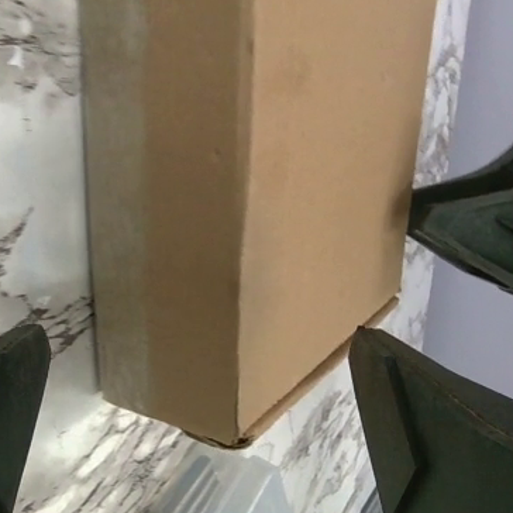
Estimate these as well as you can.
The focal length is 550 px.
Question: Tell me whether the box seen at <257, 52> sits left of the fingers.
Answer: no

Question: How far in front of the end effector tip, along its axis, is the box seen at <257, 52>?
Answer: The box seen at <257, 52> is 5.9 cm ahead.

